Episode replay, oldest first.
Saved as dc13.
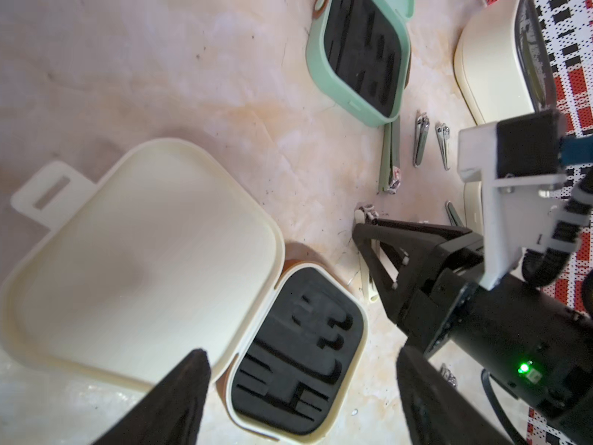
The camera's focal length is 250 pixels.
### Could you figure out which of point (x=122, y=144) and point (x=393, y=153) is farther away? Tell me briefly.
Point (x=393, y=153) lies farther out.

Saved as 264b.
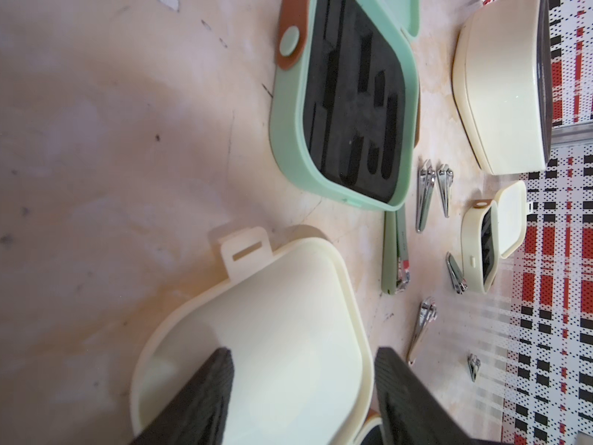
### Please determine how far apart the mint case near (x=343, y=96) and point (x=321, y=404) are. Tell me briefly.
Best guess: 154 mm.

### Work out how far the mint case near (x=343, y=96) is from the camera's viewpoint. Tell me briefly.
The camera is 130 mm from the mint case near (x=343, y=96).

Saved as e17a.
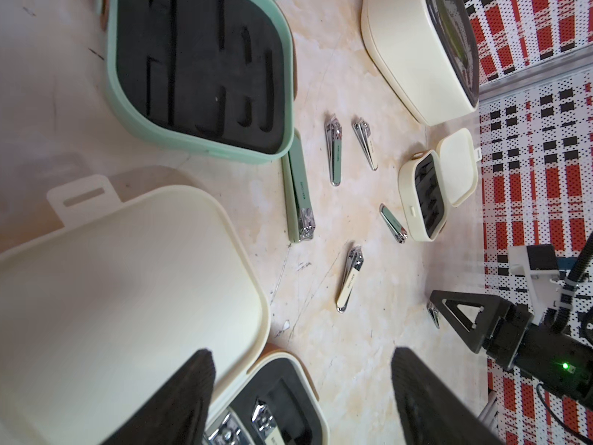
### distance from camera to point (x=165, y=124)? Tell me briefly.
Its depth is about 128 mm.

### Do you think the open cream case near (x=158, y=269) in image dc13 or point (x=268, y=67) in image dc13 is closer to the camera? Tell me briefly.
The nearer one is the open cream case near (x=158, y=269) in image dc13.

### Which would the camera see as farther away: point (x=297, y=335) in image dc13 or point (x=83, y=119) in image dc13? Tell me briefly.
Point (x=297, y=335) in image dc13, I'd say.

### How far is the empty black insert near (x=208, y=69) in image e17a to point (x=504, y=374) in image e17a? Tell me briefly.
It comes to 865 mm.

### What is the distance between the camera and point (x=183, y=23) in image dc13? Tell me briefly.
That's 151 mm.

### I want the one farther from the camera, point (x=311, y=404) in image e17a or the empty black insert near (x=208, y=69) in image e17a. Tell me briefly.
Point (x=311, y=404) in image e17a is further away.

